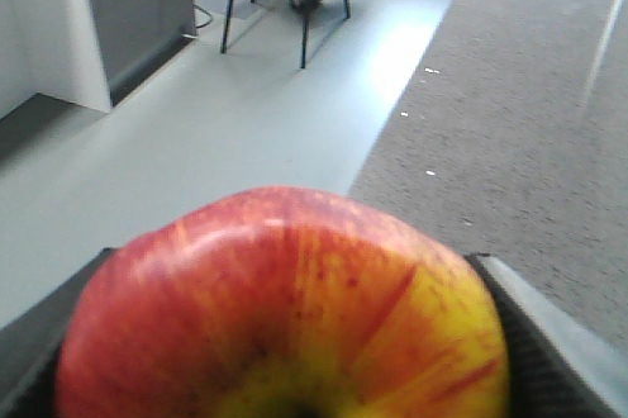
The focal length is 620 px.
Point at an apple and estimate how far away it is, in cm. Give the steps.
Position in the image: (279, 326)
Edge pixels: (70, 324), (500, 324)
Size in pixels = 500 - 70 = 430 px
Physical size ≈ 6.2 cm
Distance = focal length * physical size / size in pixels = 620 * 6.2 / 430 = 8.9 cm
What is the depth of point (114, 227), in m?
1.796
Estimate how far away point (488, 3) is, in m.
1.073
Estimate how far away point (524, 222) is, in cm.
64.8
